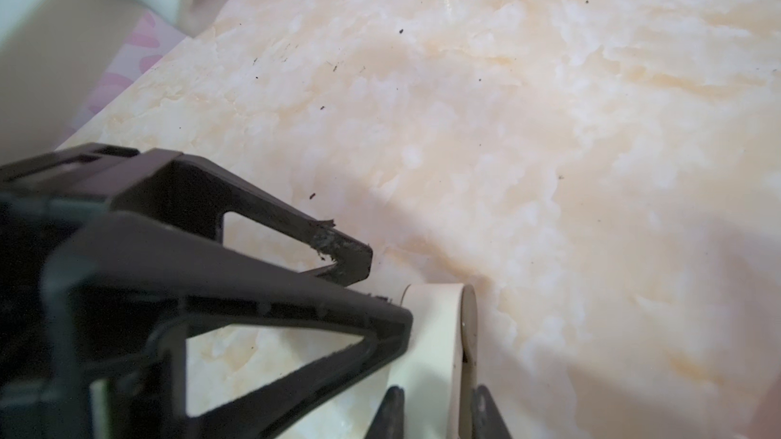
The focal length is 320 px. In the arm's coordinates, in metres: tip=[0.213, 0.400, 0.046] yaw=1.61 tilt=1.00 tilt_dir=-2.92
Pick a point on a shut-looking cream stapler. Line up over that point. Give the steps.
Shut-looking cream stapler: pixel (434, 331)
Where the gripper would land: (436, 404)
Error right in the image ≈ -0.001 m
Error up in the image ≈ 0.021 m
Image right, in the arm's axes = (cos(yaw), sin(yaw)) = (cos(1.61), sin(1.61)) = (-0.039, 0.999)
Image up, in the arm's axes = (-sin(yaw), cos(yaw)) = (-0.999, -0.039)
Move = error right × image right + error up × image up = -0.001 × (-0.039, 0.999) + 0.021 × (-0.999, -0.039) = (-0.021, -0.002) m
Goal = tip + move = (0.213, 0.400) + (-0.021, -0.002) = (0.192, 0.398) m
Length of the move = √((-0.021)² + (-0.002)²) = 0.021 m
Lined up already (within 0.02 m)? 0.021 ≥ 0.02, so no
